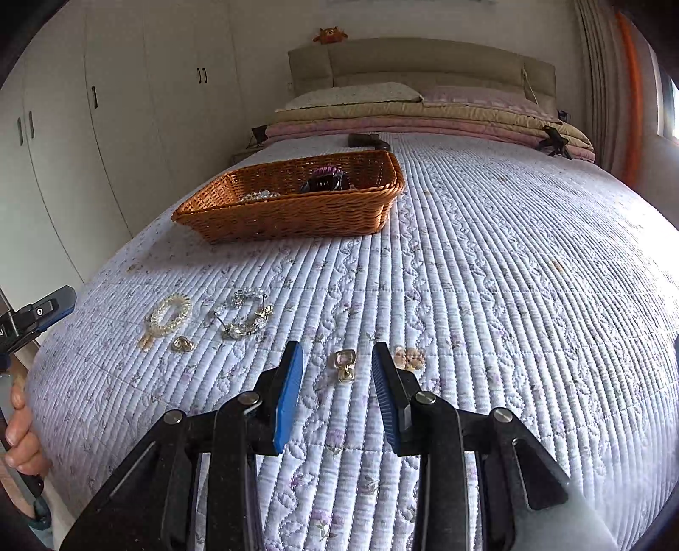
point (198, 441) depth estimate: 6 centimetres.
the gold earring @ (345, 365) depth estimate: 16 centimetres.
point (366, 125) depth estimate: 100 centimetres.
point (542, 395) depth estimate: 12 centimetres.
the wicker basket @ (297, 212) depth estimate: 26 centimetres.
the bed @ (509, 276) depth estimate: 21 centimetres.
